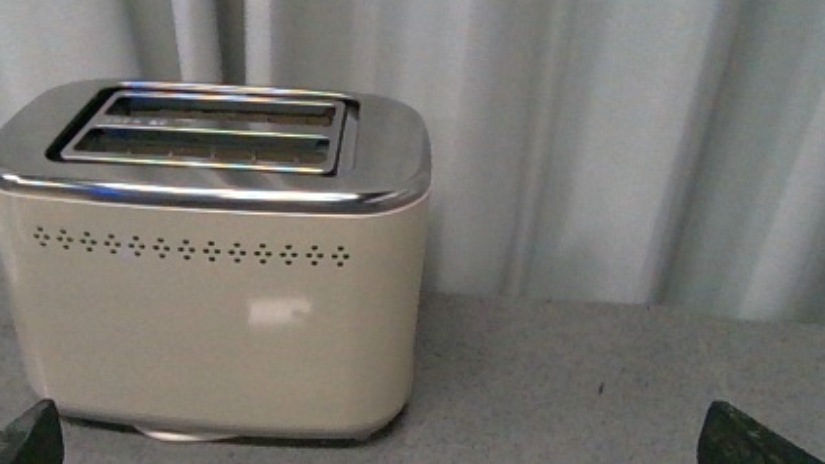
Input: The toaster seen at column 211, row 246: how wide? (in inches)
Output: Around 9.1 in across.
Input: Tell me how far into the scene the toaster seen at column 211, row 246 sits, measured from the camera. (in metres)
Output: It's roughly 0.402 m from the lens.
